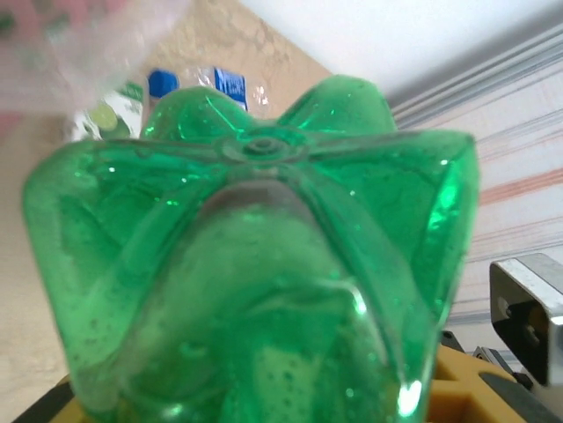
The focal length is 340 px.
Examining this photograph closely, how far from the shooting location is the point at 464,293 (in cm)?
68.7

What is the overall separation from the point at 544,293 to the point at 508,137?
670mm

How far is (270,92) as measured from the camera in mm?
550

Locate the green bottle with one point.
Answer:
[256,256]

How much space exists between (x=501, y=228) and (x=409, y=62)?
0.407 m

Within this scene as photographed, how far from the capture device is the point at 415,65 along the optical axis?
77.6cm

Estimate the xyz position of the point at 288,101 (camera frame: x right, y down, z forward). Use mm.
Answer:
(17, -183, 583)

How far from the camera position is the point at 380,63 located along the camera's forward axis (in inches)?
29.96

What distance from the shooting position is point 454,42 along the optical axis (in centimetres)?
72.1

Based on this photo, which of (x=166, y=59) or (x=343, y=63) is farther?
(x=343, y=63)

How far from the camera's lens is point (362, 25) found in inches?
25.72

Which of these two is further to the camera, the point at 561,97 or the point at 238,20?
the point at 561,97

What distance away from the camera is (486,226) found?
26.80 inches

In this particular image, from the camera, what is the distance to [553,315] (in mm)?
132

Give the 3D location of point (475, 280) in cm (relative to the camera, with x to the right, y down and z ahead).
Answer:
(39.4, 14.2, 67.8)

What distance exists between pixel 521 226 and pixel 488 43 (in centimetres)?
39.4

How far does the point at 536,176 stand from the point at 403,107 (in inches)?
12.71

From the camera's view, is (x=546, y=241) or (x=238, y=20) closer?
(x=238, y=20)
